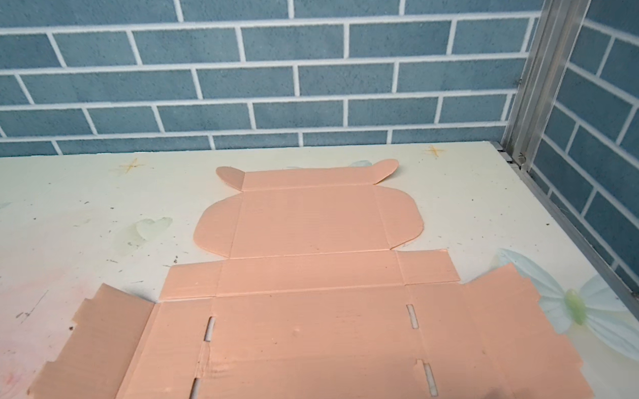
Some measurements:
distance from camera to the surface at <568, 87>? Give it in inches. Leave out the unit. 16.1
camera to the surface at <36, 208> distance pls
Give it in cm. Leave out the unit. 37.1
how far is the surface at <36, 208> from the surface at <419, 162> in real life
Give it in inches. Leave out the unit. 16.9
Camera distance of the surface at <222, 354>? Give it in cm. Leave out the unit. 22.4
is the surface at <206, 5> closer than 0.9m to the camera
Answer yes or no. yes
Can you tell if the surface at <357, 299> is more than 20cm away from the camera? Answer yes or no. yes
